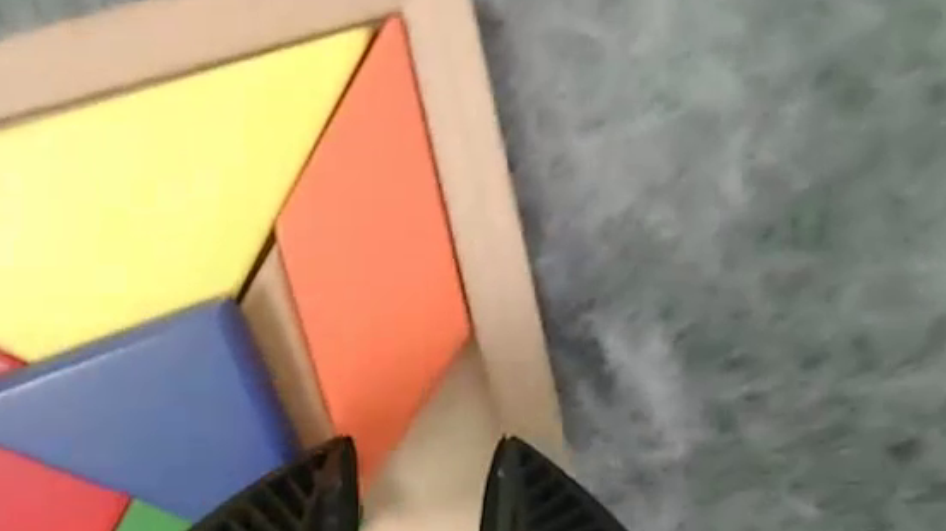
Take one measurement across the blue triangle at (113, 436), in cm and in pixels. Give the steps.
Real span ~ 2.7 cm
Opposite edges: (81, 347), (137, 500)
Apparent span = sqrt((137 - 81)**2 + (500 - 347)**2) = 163 px
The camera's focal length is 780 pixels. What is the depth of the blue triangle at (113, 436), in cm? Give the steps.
Distance from the camera = focal length * real span / apparent span = 780 * 2.7 / 163 = 12.9 cm
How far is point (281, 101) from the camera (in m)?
0.116
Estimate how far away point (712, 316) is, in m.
0.134
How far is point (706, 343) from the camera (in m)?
0.136
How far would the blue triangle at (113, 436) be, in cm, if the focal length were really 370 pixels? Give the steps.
Distance from the camera = focal length * real span / apparent span = 370 * 2.7 / 163 = 6.1 cm
